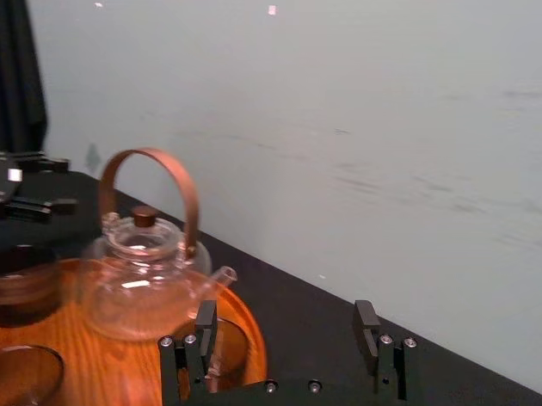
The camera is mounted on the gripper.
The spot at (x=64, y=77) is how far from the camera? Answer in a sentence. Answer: The spot at (x=64, y=77) lies at roughly 0.827 m from the camera.
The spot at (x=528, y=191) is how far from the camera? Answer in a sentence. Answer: The spot at (x=528, y=191) lies at roughly 0.332 m from the camera.
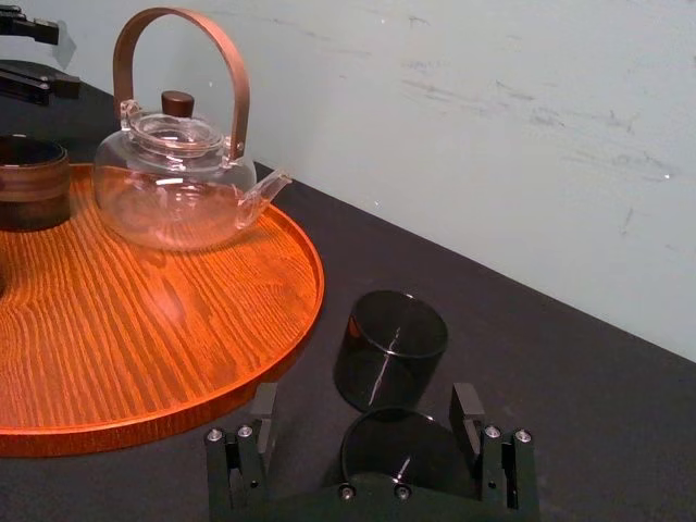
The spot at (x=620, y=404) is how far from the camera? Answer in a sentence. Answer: The spot at (x=620, y=404) lies at roughly 0.342 m from the camera.
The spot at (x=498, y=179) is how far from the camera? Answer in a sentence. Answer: The spot at (x=498, y=179) lies at roughly 0.460 m from the camera.
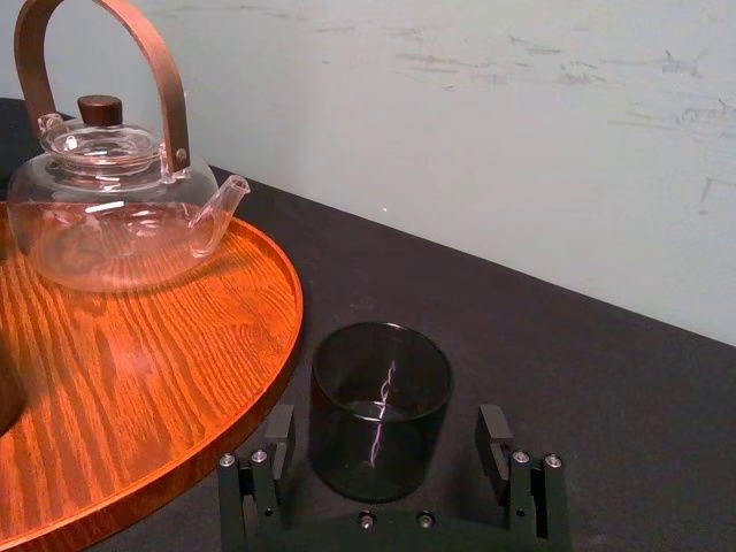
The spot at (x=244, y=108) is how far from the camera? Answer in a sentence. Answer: The spot at (x=244, y=108) lies at roughly 0.512 m from the camera.
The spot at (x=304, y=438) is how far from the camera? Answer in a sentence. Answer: The spot at (x=304, y=438) lies at roughly 0.236 m from the camera.
